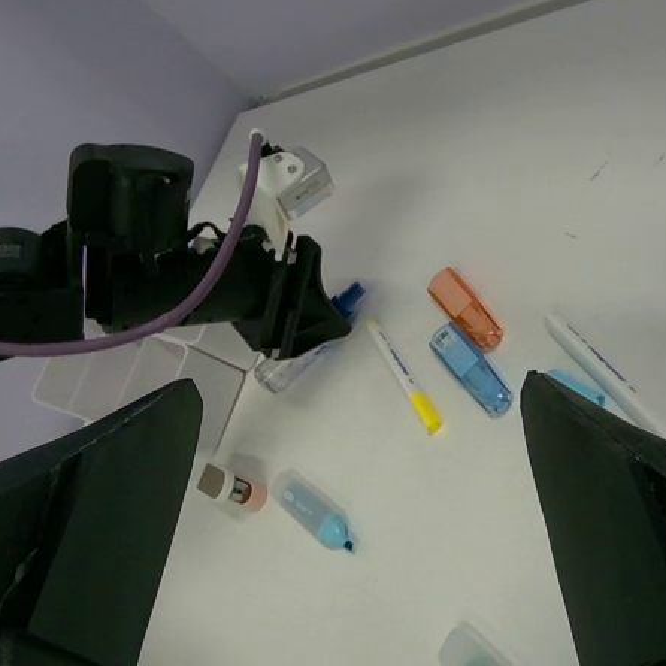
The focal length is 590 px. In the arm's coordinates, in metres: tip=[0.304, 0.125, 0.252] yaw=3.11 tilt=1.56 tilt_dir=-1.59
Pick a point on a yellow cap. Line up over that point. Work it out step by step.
Yellow cap: pixel (423, 405)
Where the gripper would land: (659, 576)
Gap right in the image ≈ -0.123 m
Gap up in the image ≈ 0.136 m
Image right, in the arm's axes = (cos(yaw), sin(yaw)) = (cos(3.11), sin(3.11)) = (-1.000, 0.032)
Image up, in the arm's axes = (-sin(yaw), cos(yaw)) = (-0.032, -1.000)
Move = gap right * image right + gap up * image up = -0.123 * (-1.000, 0.032) + 0.136 * (-0.032, -1.000) = (0.119, -0.140) m
Goal = tip + move = (0.304, 0.125) + (0.119, -0.140) = (0.423, -0.015) m
Length of the move = sqrt(0.119^2 + (-0.140)^2) = 0.184 m
Lined up to begin with (within 0.02 m)? 0.184 >= 0.02, so no
